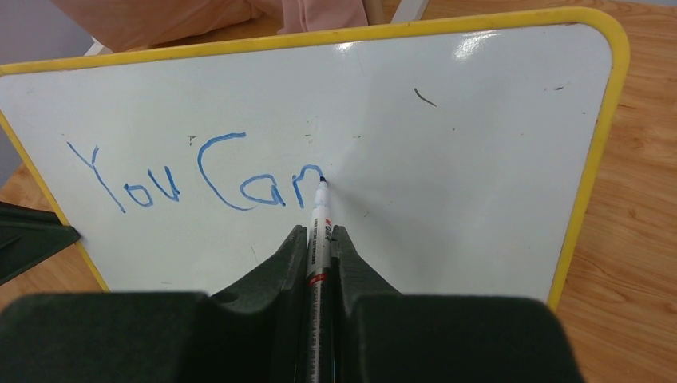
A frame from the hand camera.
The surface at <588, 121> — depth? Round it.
15 centimetres

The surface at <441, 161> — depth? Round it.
17 centimetres

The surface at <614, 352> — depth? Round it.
28 centimetres

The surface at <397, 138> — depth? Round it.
17 centimetres

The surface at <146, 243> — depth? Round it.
25 centimetres

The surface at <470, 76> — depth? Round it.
15 centimetres

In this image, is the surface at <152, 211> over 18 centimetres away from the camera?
yes

